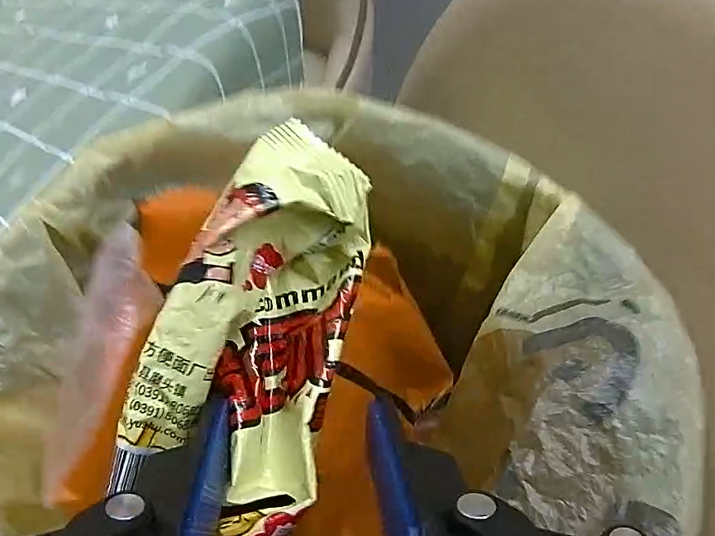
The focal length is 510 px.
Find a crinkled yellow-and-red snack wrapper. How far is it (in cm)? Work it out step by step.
Pixel: (256, 311)
Edges: (135, 371), (322, 412)
Span in the image = √((322 - 135)² + (412 - 371)²) = 191 px
Actual span ≈ 4.0 cm
Distance = focal length · actual span / span in the image = 510 · 4.0 / 191 = 10.7 cm
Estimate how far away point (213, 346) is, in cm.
9.8
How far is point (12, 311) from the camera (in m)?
0.132
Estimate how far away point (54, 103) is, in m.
0.297
